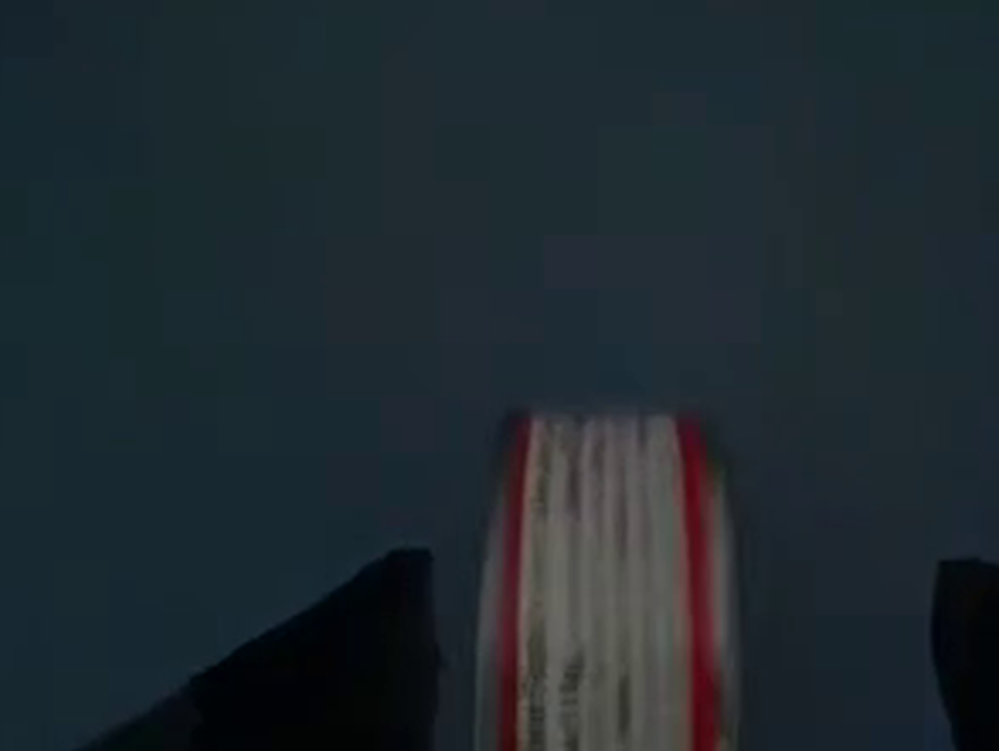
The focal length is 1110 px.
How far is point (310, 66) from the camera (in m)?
0.288
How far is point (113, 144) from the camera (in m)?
0.279
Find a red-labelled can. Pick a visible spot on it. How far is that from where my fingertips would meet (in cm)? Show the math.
Where the fingertips would meet: pixel (707, 614), depth ≈ 11.0 cm
Red-labelled can: pixel (606, 664), depth ≈ 14.2 cm
Forward = object depth − fingertip depth = 14.2 − 11.0 = 3.2 cm
Right of the fingertips ≈ -1.0 cm
Down from the fingertips ≈ 1.2 cm
Straight-line distance = √(forward² + right² + down²) = √(3.2² + (-1.0)² + 1.2²) = 3.6 cm
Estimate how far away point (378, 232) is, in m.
0.265
